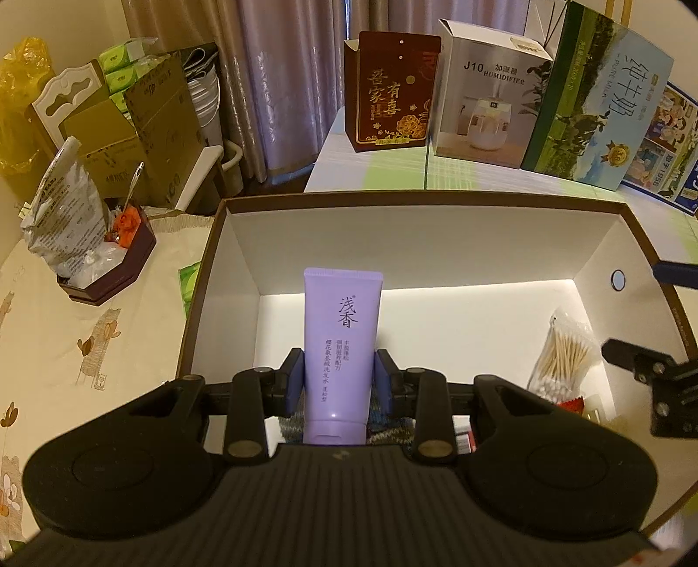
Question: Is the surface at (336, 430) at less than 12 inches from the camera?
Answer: yes

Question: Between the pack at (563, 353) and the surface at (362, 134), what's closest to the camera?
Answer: The pack at (563, 353) is nearer.

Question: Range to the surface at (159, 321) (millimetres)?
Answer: I'd estimate 589 millimetres.

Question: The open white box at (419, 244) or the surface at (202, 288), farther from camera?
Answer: The open white box at (419, 244).

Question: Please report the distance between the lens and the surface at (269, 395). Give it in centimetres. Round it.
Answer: Somewhere near 10 centimetres.

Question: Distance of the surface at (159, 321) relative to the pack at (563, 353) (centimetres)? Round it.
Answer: My estimate is 67 centimetres.

